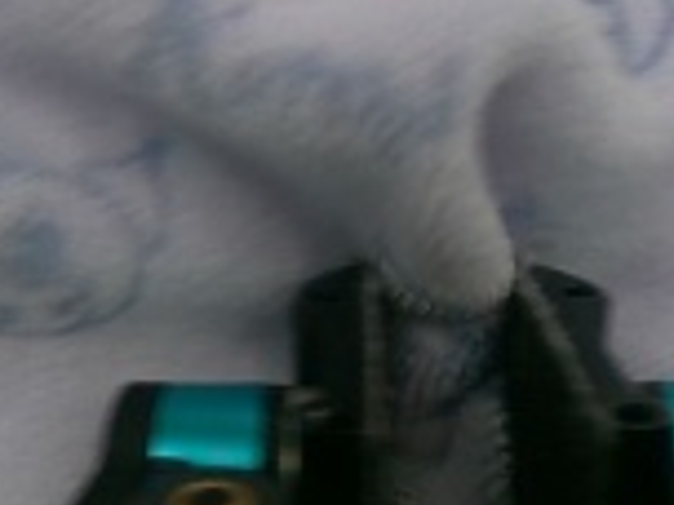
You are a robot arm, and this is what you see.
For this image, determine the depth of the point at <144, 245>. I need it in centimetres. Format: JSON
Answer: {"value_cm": 10.6}
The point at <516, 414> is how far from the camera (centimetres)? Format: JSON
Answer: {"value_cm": 9.3}
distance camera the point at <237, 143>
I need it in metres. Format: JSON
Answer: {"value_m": 0.101}
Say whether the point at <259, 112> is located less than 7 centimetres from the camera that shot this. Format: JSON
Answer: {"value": false}
